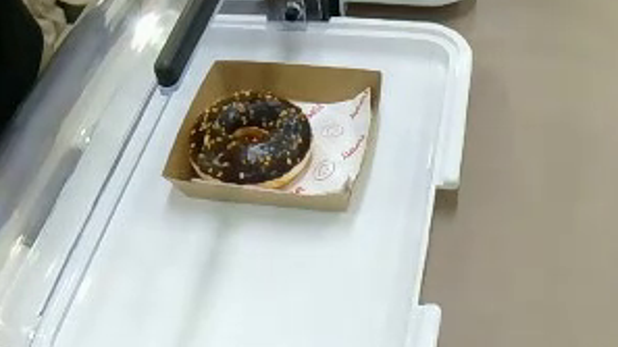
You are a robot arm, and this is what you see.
Tell me the width of the chocolate donut at 252,138 in the real world. Measure in centimetres. Round it. Answer in JSON. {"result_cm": 9}
Give the depth of the chocolate donut at 252,138 relative to the camera. Measure in centimetres. Round it. Answer in JSON. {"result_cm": 56}
